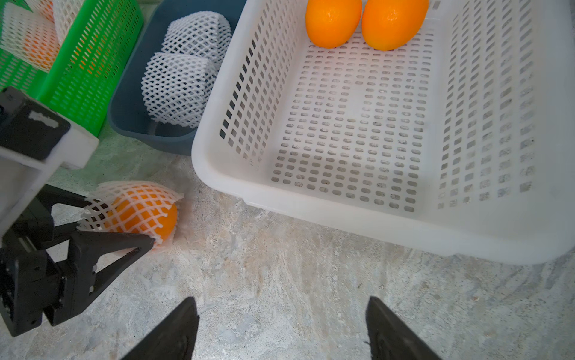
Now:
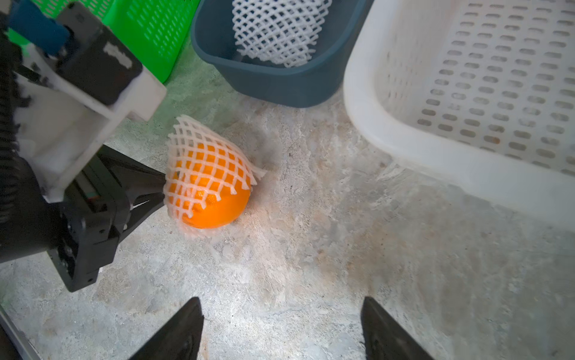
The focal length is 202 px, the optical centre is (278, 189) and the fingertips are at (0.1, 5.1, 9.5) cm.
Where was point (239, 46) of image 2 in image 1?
[152, 115]
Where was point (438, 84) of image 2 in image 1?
[286, 134]
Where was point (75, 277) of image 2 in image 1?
[16, 320]
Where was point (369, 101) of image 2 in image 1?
[203, 160]
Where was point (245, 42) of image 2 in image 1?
[156, 113]
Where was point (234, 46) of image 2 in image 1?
[148, 116]
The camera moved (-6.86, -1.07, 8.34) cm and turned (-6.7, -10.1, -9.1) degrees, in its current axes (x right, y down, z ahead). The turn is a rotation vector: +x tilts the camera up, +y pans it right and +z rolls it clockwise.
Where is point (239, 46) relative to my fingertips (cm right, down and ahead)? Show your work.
Same point in image 1: (152, 115)
Lens distortion: small
Without the rotation = (152, 115) rotated by (6.7, 10.1, 9.1) degrees = (206, 78)
Parallax in x = 206 - 239 = -33 px
Pixels from centre = 206 - 278 = -72 px
Depth = (focal length * move right - pixels from centre * move ahead) / parallax = (202 * (-6.86) - (-72) * 8.34) / (-33) = (-1385.72 - (-600.48)) / (-33) = -785.24 / (-33) = 23.8 cm
Right of the camera ~ -4.6 cm
Down from the camera ~ -15.7 cm
Offset = (right, down, depth) - fingertips = (-4.6, -15.7, 23.8) - (0.1, 5.1, 9.5) = (-4.7, -20.8, 14.3) cm
If I closed now, would that point be between the fingertips? no
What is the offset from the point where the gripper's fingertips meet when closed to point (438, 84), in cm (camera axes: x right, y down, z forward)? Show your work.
Same point in image 1: (286, 134)
Lens distortion: small
Without the rotation = (286, 134) rotated by (6.7, 10.1, 9.1) degrees = (335, 111)
Parallax in x = 335 - 438 = -103 px
Pixels from centre = 335 - 278 = 57 px
Depth = (focal length * move right - pixels from centre * move ahead) / parallax = (202 * (-6.86) - 57 * 8.34) / (-103) = (-1385.72 - 475.38) / (-103) = -1861.1 / (-103) = 18.1 cm
Right of the camera ~ 14.3 cm
Down from the camera ~ -8.8 cm
Offset = (right, down, depth) - fingertips = (14.3, -8.8, 18.1) - (0.1, 5.1, 9.5) = (14.2, -13.9, 8.6) cm
If I closed now, would that point be between the fingertips? no
